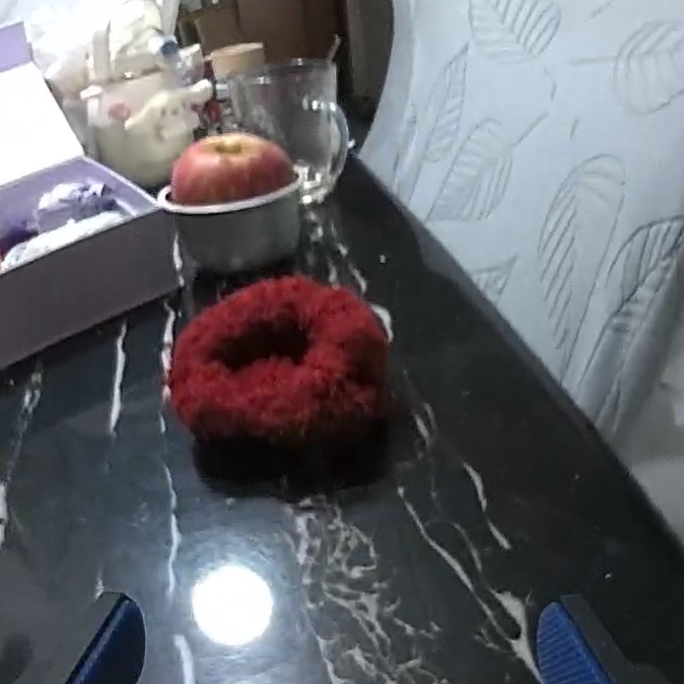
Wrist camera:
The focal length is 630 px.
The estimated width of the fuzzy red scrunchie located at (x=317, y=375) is 3.5 inches.
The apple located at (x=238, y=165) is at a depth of 13.4 inches.
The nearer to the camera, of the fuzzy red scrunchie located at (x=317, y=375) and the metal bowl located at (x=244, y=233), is the fuzzy red scrunchie.
